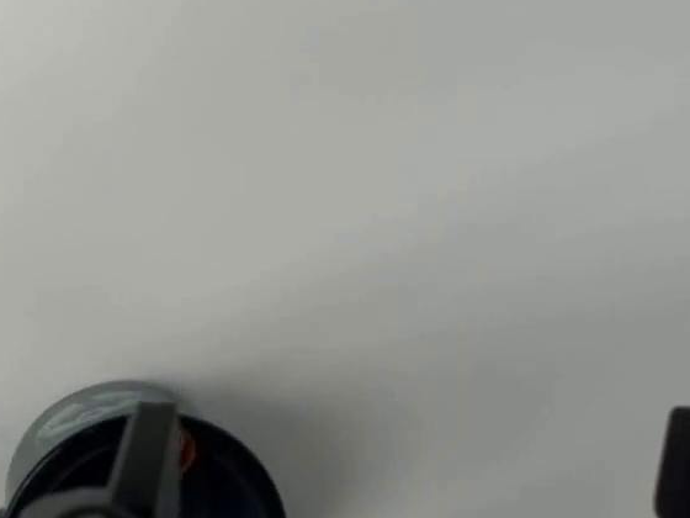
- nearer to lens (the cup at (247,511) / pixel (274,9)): The cup at (247,511)
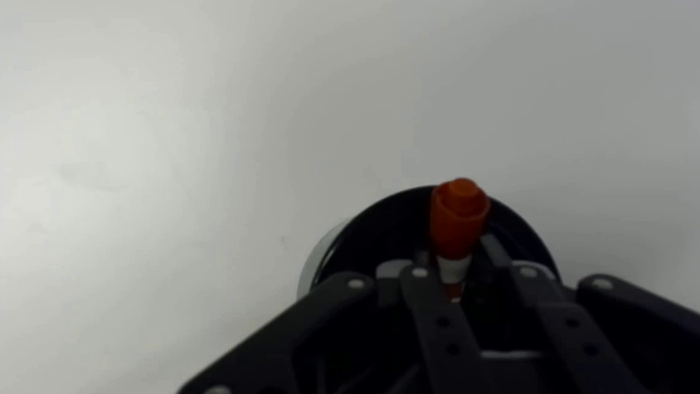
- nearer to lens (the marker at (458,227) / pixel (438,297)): Pixel (438,297)
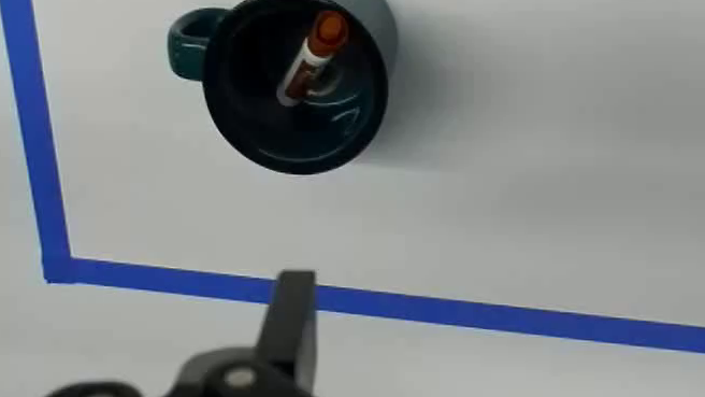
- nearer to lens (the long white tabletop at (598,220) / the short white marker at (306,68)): The short white marker
